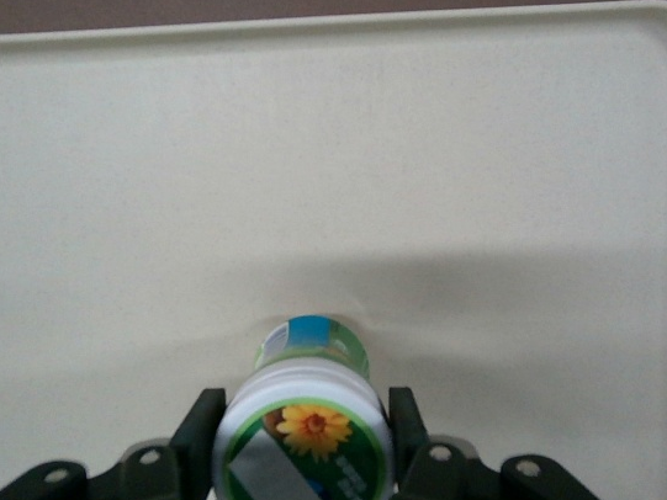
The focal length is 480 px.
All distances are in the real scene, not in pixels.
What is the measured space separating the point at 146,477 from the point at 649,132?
23.9 cm

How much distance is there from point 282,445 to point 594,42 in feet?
0.695

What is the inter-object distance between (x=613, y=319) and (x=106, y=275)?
0.241 metres

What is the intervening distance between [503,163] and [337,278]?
9.3 centimetres

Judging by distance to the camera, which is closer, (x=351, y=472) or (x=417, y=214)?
(x=351, y=472)

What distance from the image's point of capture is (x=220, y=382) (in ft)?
0.752

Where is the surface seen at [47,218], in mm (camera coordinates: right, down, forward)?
(-133, -15, 220)

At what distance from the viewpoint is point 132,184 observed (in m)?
0.218

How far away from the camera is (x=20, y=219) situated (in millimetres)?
220

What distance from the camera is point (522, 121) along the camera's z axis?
214 mm

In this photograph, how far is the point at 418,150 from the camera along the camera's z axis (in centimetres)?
21.6

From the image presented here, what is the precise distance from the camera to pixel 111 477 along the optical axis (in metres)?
0.102

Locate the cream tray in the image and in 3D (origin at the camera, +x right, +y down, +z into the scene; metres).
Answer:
(456,131), at (0.056, -0.054, 0.214)

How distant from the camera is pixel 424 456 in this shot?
4.09 inches

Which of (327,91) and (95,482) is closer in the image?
(95,482)

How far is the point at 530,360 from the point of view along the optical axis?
0.745 ft

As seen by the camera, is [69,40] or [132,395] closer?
[69,40]

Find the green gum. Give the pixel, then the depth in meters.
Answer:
[305,442], 0.133 meters

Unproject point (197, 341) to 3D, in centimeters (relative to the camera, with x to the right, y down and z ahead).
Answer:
(-6.4, 4.4, 22.7)
